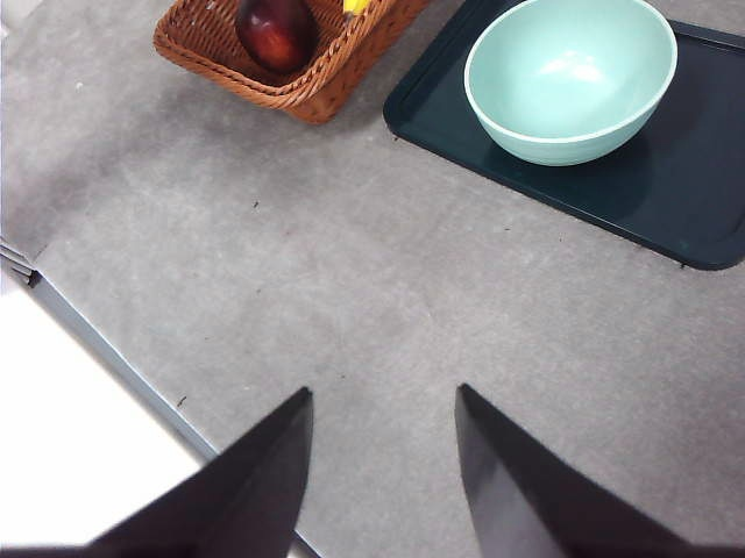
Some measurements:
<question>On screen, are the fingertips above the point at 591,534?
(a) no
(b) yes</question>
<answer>b</answer>
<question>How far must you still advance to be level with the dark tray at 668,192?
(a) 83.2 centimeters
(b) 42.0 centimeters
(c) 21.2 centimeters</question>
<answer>c</answer>
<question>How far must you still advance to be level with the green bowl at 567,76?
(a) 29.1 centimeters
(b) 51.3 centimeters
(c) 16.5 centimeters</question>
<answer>a</answer>
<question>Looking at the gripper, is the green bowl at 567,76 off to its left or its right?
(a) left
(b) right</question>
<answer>b</answer>
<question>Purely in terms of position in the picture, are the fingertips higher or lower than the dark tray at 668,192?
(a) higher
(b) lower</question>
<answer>b</answer>
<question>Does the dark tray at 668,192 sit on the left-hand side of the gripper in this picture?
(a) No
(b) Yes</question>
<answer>a</answer>
